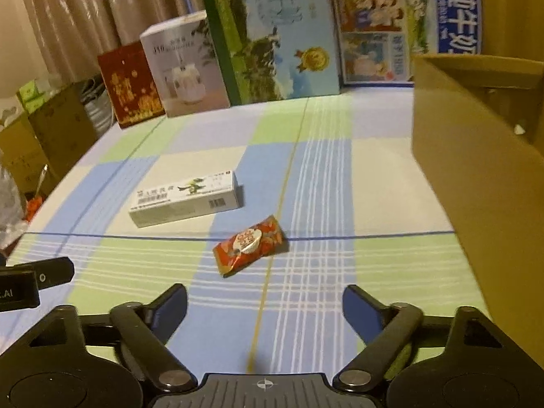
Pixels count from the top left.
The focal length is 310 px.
Q1. What's the overall length of the red candy packet @ <239, 251>?
A1. It's 66 millimetres long.

Q2. How wide is the red candy packet @ <239, 251> where the fingers would close on it?
A2. About 30 millimetres, judging by the image.

Q3. quick check: the brown cardboard box @ <517, 197> or the red candy packet @ <239, 251> closer to cam?
A3. Going with the brown cardboard box.

